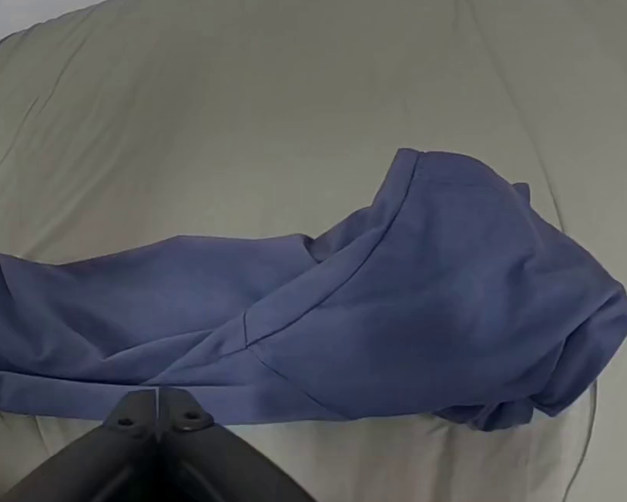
### what is the distance from camera to the point at (x=71, y=138) minus the distance to the point at (x=145, y=362)
(in meters) Just the number.
0.220

### what is the distance from camera to the point at (x=154, y=2) minus the distance to the point at (x=410, y=139)
(in meters) Just the number.
0.417

### what is the distance from camera to the point at (x=348, y=156) minus the distance to the point at (x=283, y=434)
(in meters) Just the number.
0.134

### I'm checking: the point at (x=438, y=122) further than 0.9 m from the camera?
No

